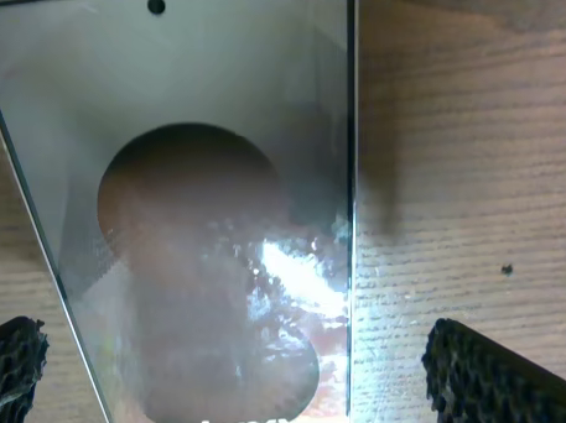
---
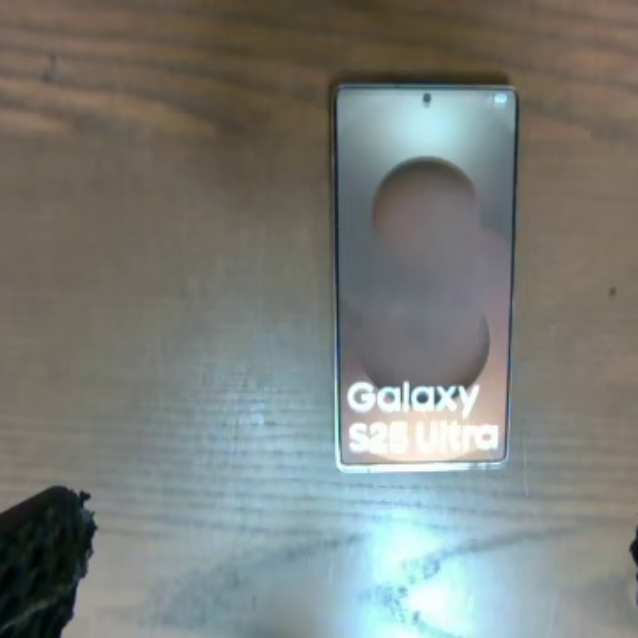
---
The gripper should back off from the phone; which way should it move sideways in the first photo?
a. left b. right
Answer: b.
